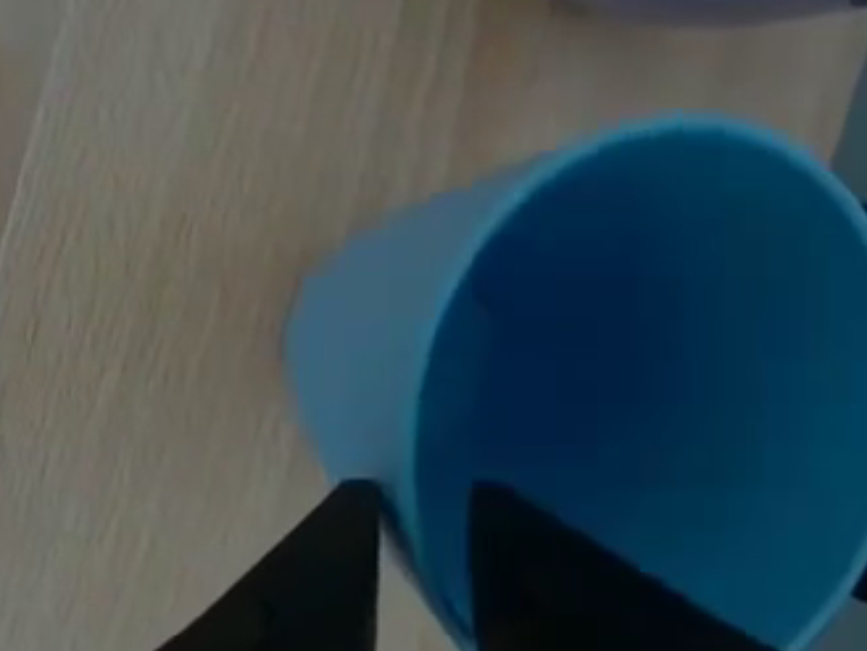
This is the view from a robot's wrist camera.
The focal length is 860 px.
(1) If this photo were rotated 180 degrees, would the light-blue cup seen at (670,320) end up right of centre?
Options: no | yes
Solution: no
(2) A hand reaching in from which edge of the photo is less likely to knock the light-blue cup seen at (670,320), right or left?
Options: right | left
Solution: left
